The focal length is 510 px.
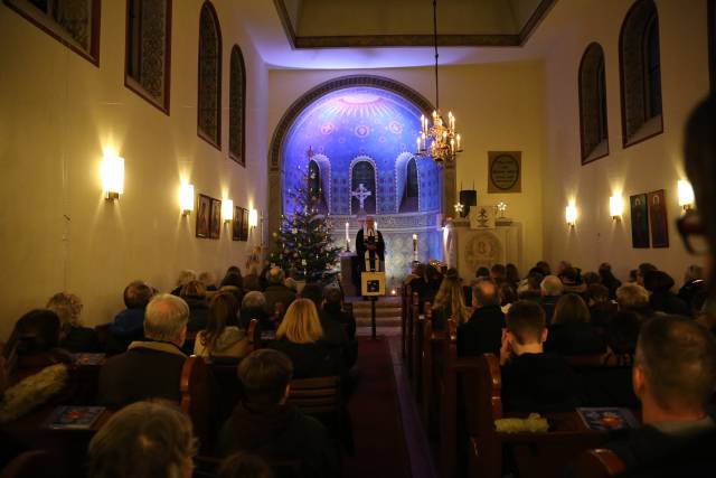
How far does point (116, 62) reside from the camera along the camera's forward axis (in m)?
6.28

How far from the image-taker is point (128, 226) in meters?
6.55

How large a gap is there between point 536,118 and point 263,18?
8.08 m

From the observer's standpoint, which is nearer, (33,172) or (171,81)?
(33,172)

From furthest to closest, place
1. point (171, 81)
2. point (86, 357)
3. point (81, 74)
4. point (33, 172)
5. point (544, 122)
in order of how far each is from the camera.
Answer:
point (544, 122) > point (171, 81) > point (81, 74) > point (33, 172) > point (86, 357)

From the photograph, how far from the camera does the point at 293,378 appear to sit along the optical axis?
392 cm

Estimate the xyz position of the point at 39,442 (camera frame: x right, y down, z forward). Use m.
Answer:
(-1.49, 0.95, 2.39)

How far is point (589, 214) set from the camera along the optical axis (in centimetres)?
1172

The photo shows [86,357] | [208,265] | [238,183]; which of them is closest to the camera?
[86,357]

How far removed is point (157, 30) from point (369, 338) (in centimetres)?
687

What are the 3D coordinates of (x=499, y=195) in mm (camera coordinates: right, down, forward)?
(4078, -1257, 14719)

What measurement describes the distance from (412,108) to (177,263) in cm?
926

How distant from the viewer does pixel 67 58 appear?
516cm

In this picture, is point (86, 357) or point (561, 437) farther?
point (86, 357)

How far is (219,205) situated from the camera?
34.6 ft

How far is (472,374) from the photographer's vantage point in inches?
150

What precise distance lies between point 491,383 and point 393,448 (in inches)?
101

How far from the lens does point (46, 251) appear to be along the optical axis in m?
4.86

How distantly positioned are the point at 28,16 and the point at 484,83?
1250cm

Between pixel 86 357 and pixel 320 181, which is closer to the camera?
pixel 86 357

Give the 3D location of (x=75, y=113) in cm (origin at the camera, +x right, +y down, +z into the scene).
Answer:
(-296, -131, 535)

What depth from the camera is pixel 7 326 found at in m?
4.33

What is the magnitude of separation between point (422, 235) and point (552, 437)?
580 inches
